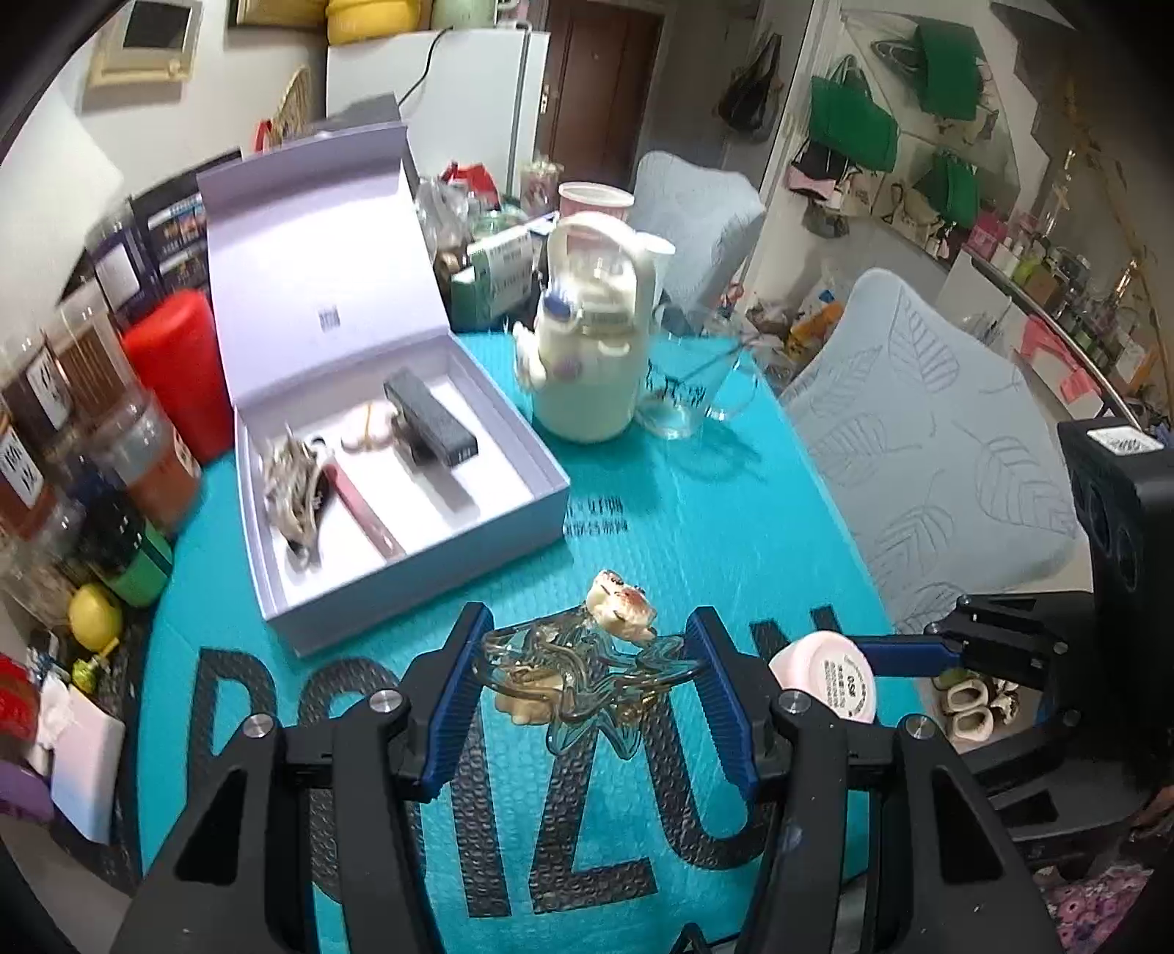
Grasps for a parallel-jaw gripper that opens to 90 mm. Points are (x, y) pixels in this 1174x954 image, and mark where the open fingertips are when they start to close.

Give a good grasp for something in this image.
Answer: [[390, 457], [442, 392]]

